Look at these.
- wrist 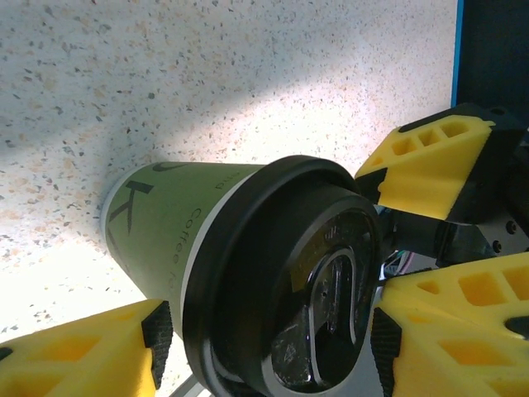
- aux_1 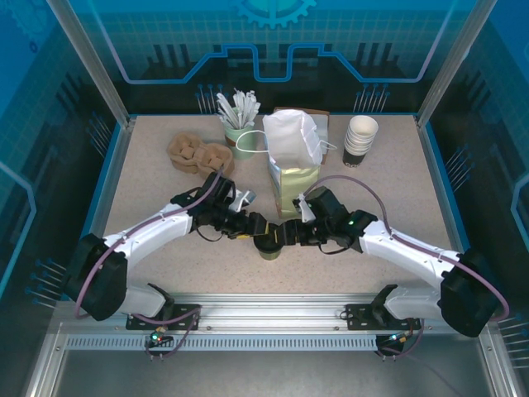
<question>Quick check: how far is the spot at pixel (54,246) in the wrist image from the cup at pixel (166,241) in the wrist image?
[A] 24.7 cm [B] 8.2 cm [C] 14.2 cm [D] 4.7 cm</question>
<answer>[B] 8.2 cm</answer>
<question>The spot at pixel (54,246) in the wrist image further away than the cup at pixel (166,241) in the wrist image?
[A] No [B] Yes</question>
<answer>[B] Yes</answer>
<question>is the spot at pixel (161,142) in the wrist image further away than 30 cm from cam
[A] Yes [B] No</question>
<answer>[B] No</answer>
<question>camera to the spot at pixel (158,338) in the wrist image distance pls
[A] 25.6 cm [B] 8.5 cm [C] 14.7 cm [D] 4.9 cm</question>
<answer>[B] 8.5 cm</answer>
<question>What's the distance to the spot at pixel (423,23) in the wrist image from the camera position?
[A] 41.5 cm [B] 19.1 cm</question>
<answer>[A] 41.5 cm</answer>
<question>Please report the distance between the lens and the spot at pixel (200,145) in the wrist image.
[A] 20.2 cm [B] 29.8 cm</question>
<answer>[A] 20.2 cm</answer>
